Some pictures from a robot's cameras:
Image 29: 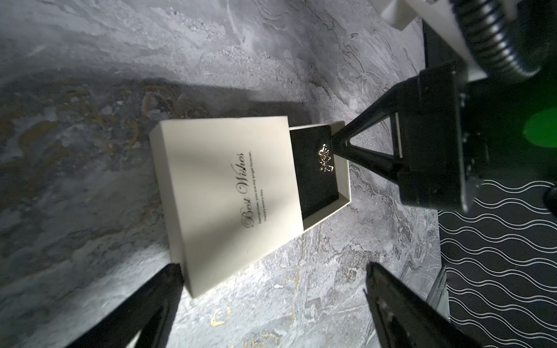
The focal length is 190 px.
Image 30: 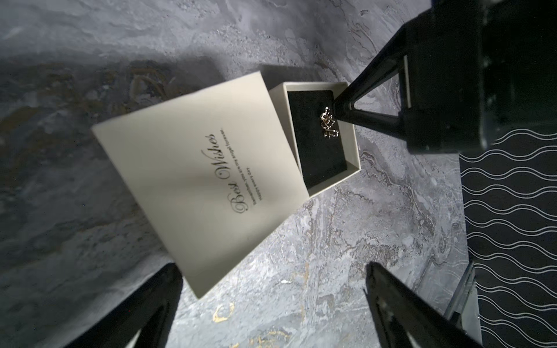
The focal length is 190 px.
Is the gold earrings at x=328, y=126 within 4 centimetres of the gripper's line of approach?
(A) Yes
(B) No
(B)

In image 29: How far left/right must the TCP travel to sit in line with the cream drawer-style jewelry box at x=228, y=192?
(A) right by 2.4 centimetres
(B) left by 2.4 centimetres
(B)

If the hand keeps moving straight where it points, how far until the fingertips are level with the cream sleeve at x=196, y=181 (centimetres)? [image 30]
1.2 centimetres

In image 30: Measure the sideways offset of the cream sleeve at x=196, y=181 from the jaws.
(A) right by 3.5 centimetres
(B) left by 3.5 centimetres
(B)

